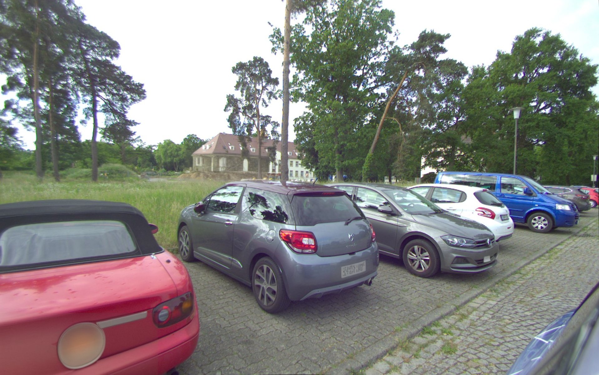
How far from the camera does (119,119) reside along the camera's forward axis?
134 ft

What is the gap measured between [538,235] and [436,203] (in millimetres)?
5722

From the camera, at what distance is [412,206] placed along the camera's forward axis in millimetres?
5914

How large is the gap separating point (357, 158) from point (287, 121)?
1013 inches

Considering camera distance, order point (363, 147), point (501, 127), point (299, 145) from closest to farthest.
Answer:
point (363, 147) → point (501, 127) → point (299, 145)

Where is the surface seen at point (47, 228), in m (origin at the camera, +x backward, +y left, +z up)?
(-3.03, 2.42, -0.42)

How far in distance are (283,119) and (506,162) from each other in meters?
52.6

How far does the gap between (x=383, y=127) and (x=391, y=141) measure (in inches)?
202

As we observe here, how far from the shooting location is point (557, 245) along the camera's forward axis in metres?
8.14

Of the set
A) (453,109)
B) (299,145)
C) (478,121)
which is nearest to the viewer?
(478,121)

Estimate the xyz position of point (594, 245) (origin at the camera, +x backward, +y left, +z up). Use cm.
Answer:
(-800, -773, -153)

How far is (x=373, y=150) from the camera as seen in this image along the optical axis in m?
41.2

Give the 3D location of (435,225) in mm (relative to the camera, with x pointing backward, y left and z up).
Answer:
(-5034, -2273, -656)

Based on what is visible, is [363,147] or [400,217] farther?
[363,147]

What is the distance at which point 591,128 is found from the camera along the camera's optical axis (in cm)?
4535

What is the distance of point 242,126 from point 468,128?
36513 mm

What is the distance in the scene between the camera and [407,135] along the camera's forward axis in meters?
40.8

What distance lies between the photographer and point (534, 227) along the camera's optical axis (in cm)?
1053

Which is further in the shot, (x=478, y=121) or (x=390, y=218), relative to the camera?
(x=478, y=121)

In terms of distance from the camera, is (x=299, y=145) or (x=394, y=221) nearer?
(x=394, y=221)

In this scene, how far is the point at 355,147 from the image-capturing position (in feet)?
138

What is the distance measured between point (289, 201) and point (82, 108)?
4113 cm

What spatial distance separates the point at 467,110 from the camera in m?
51.2
